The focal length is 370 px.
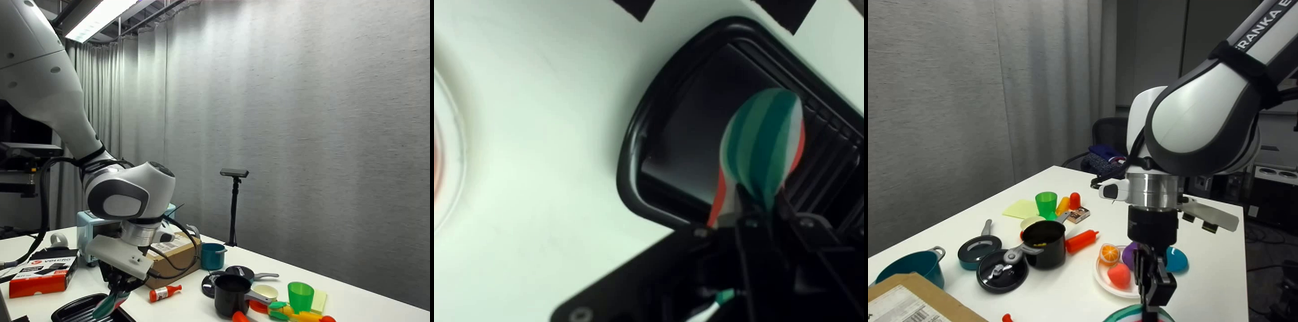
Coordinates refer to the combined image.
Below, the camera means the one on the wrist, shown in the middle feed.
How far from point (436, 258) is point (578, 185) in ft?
0.34

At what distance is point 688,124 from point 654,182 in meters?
0.05

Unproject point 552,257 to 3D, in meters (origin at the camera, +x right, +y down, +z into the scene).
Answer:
(-0.073, 0.074, 0.290)

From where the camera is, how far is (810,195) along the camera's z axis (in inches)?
13.35

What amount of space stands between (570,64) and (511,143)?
6.4cm

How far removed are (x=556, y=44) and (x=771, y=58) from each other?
0.466 feet

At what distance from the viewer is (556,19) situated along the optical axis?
22.7cm

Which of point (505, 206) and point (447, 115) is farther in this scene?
point (505, 206)

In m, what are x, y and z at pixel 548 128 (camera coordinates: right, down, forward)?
(-0.066, -0.022, 0.252)

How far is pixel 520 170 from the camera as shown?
25.7 cm

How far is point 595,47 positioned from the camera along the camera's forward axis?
239 millimetres

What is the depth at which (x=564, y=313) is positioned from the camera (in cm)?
8.9

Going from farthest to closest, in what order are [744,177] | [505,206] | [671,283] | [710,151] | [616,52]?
[710,151] > [505,206] > [616,52] > [744,177] > [671,283]

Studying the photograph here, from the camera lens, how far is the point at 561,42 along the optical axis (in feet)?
0.77

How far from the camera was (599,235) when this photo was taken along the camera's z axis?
0.29 m

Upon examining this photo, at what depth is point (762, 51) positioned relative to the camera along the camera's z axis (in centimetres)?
24.8
